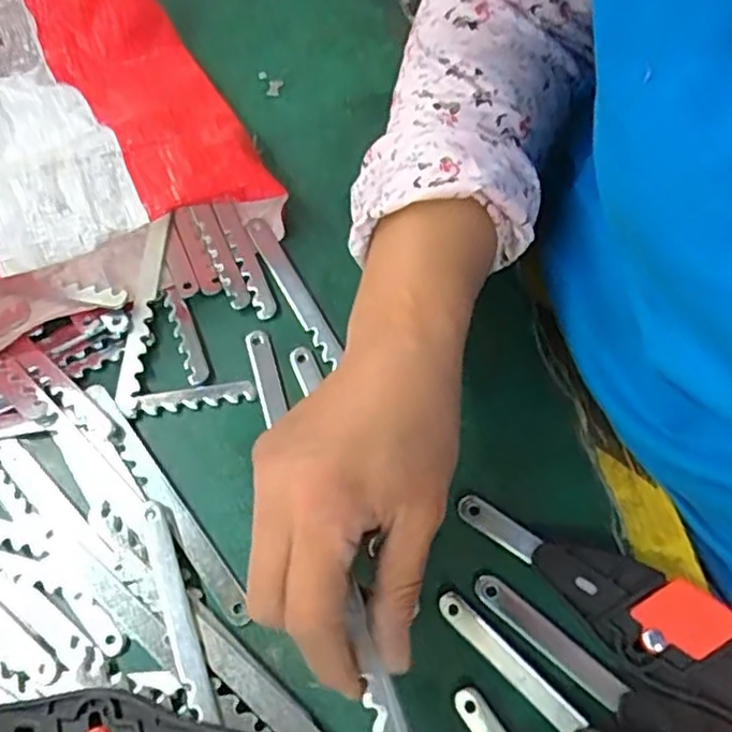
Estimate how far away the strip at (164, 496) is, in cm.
36.8
